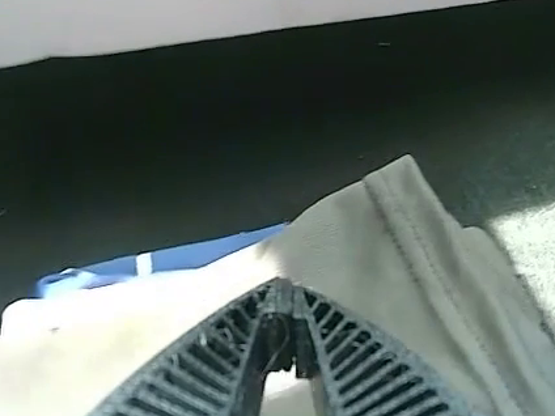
What's the distance from my viewpoint to pixel (x=166, y=151)?
[A] 27 inches [B] 13 inches
[B]
Which would the camera see as farther away: pixel (x=380, y=359) or pixel (x=473, y=165)?
[A] pixel (x=380, y=359) [B] pixel (x=473, y=165)
[B]
Estimate the camera's range to pixel (x=490, y=250).
[A] 7 inches [B] 12 inches
[B]
